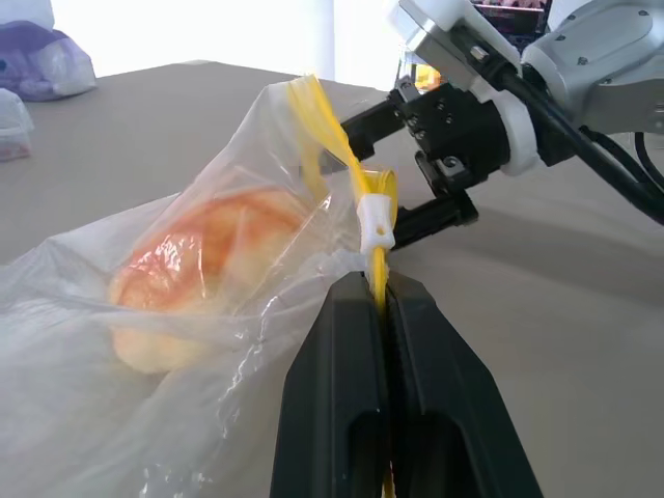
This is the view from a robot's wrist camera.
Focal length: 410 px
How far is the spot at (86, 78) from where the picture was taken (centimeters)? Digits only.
59.7
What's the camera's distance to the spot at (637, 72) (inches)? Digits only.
7.6
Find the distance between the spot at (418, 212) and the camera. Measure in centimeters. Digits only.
21.7
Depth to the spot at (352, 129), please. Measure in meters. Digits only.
0.224
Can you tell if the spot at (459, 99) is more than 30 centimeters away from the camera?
No.
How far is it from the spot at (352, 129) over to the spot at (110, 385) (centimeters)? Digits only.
16.8
